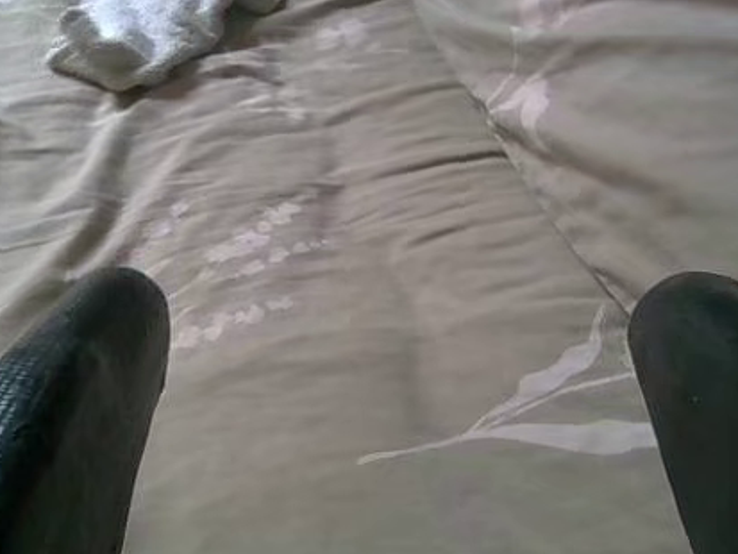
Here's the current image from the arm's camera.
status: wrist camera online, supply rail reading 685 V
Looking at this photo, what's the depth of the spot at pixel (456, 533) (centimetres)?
roughly 29.8cm
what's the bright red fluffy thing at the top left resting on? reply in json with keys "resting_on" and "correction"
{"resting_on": "a beige-grey sheet with a floral print", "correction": "the fluffy thing is whitish grey, not bright red"}
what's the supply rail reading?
685 V
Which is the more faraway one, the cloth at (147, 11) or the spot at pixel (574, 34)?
the cloth at (147, 11)
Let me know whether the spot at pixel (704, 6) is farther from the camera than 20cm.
yes
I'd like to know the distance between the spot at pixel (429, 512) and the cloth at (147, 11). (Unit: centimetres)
roughly 46.7cm
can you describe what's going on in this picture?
the camera is looking down at a wrinkled, beige-grey fabric printed with pale flowers and leaves. a whitish, fuzzy piece of cloth sits at the top left, and dark gripper fingers poke in from the left and right sides. nothing is being held at the moment.
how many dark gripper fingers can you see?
two
